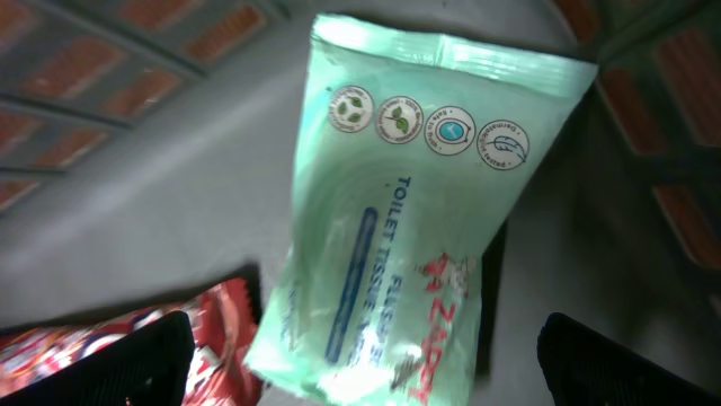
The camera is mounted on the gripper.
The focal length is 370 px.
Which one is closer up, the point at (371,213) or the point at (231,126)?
the point at (371,213)
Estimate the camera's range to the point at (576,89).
10.5 cm
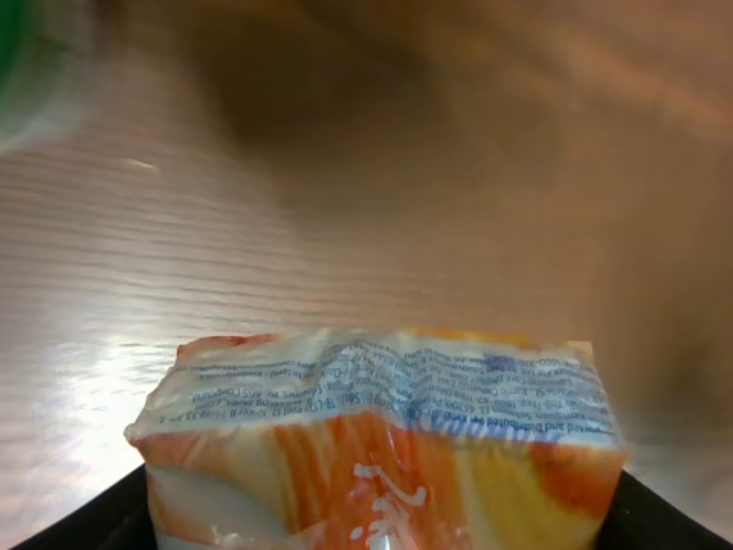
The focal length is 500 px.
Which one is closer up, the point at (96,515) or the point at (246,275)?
the point at (96,515)
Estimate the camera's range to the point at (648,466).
27.6 cm
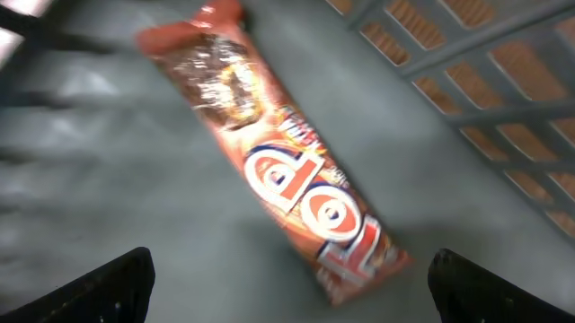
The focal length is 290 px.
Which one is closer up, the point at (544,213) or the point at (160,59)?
the point at (160,59)
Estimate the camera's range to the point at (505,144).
13.4 cm
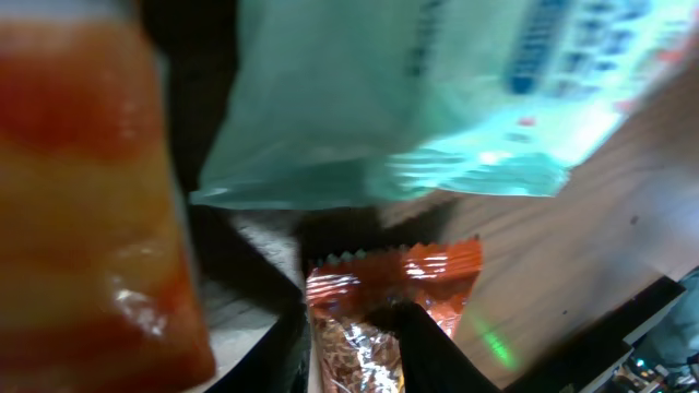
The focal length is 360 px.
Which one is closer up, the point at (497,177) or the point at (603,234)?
the point at (497,177)
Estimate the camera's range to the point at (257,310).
8.7 cm
